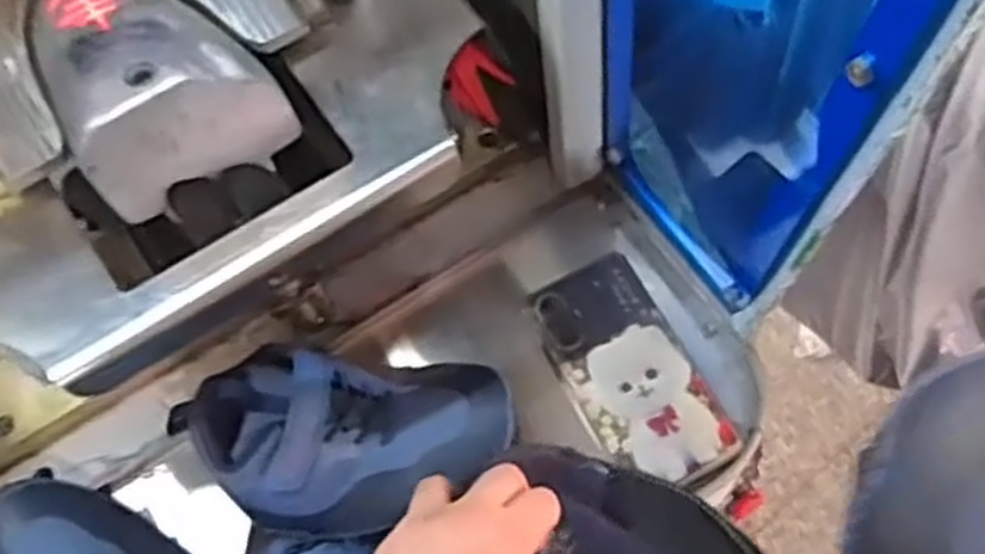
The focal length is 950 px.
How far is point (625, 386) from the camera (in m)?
0.606
